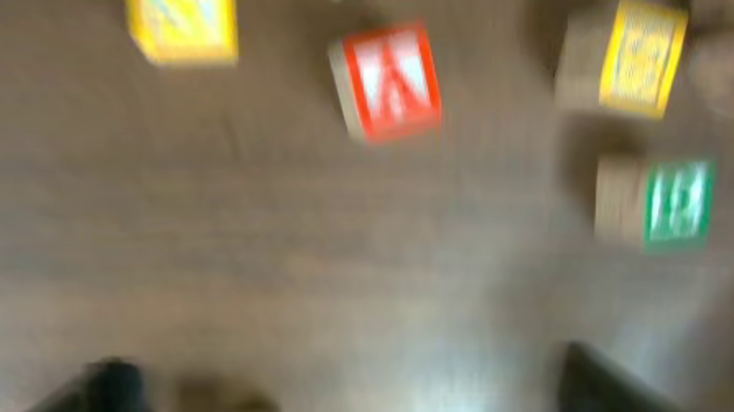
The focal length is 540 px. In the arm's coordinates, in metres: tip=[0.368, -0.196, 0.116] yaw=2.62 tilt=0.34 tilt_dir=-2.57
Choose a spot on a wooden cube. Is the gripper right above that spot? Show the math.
Wooden cube: pixel (621, 53)
Spot straight below the gripper: (280, 229)
Offset right in the image ≈ 0.123 m
Offset up in the image ≈ 0.071 m
Image right, in the arm's axes = (cos(yaw), sin(yaw)) = (cos(2.62), sin(2.62)) = (-0.867, 0.498)
Image up, in the arm's axes = (-sin(yaw), cos(yaw)) = (-0.498, -0.867)
Move = offset right × image right + offset up × image up = 0.123 × (-0.867, 0.498) + 0.071 × (-0.498, -0.867) = (-0.142, 0.000) m
Goal = tip + move = (0.368, -0.196) + (-0.142, 0.000) = (0.226, -0.196) m
Distance to move = √((-0.142)² + 0.000²) = 0.142 m
Lined up (within 0.02 m)? 0.142 ≥ 0.02, so no
